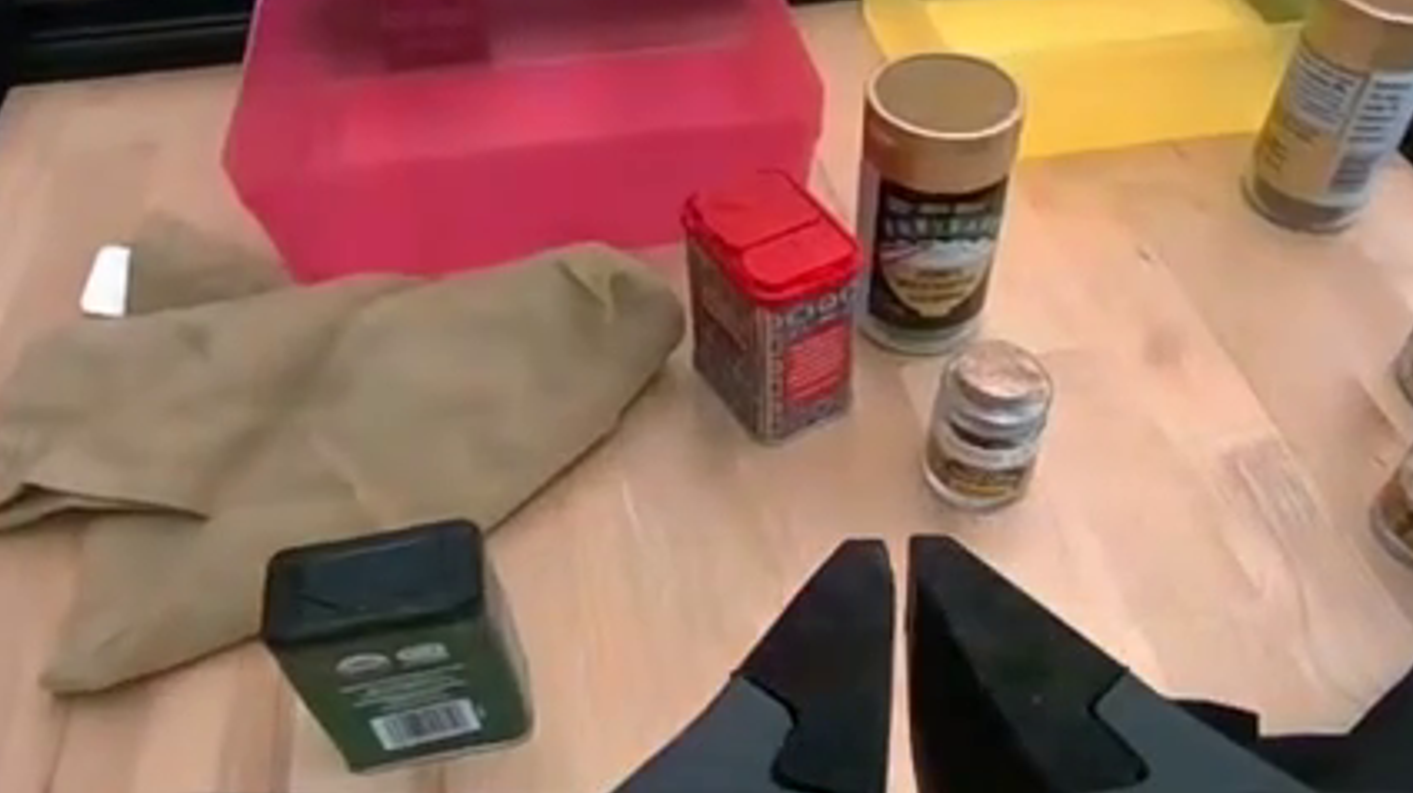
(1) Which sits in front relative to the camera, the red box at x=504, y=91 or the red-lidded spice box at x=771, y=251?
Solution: Between the red box at x=504, y=91 and the red-lidded spice box at x=771, y=251, the one more in the foreground is the red-lidded spice box.
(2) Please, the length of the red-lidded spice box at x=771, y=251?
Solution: Taking its longest dimension, the red-lidded spice box at x=771, y=251 measures about 10.0cm.
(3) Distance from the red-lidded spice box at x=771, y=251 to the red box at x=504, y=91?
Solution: In the real scene, the red box at x=504, y=91 and the red-lidded spice box at x=771, y=251 are separated by 27.8cm, point to point.
